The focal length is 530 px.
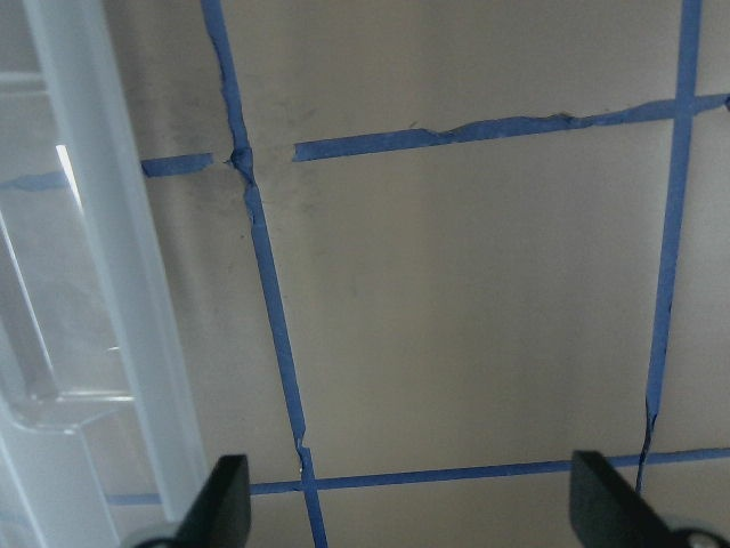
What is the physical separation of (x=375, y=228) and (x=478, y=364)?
114mm

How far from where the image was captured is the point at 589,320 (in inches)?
12.97

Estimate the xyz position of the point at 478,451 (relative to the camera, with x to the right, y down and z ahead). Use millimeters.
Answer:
(75, 127, 370)

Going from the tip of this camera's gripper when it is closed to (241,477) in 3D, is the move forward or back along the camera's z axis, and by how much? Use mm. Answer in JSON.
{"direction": "back", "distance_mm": 24}

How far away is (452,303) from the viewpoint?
32.7 cm

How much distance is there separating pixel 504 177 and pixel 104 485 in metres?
0.358

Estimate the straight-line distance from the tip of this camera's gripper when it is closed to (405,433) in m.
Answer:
0.213

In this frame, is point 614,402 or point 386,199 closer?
point 386,199

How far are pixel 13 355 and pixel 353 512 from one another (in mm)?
260

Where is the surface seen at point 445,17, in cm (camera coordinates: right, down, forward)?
(3.7, -12.7, 26.5)

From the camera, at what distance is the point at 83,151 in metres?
0.294

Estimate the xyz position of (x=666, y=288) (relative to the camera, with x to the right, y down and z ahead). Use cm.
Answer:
(17.9, 1.1, 32.0)

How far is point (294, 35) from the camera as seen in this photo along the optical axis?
0.270 m

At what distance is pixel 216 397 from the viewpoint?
357mm

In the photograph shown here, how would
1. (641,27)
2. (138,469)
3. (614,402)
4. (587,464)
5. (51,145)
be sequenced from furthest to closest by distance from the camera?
(138,469)
(614,402)
(51,145)
(641,27)
(587,464)

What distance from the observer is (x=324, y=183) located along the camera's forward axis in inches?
11.77

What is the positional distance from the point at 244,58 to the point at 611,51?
189mm

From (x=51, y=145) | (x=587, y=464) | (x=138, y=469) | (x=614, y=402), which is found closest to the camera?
(x=587, y=464)

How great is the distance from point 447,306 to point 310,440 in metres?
0.138

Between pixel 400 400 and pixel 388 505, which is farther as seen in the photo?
pixel 388 505

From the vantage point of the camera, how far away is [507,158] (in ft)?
0.957

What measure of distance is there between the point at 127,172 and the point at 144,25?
79 millimetres

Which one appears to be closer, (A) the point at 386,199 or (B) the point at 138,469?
(A) the point at 386,199

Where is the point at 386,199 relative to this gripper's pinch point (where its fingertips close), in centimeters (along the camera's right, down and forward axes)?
(-0.3, -10.1, 14.2)

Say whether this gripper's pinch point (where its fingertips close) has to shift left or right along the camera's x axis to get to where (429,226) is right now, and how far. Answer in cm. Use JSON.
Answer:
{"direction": "right", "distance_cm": 2.3}

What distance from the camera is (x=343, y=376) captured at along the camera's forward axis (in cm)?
34.9

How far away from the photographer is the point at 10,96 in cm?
28.4
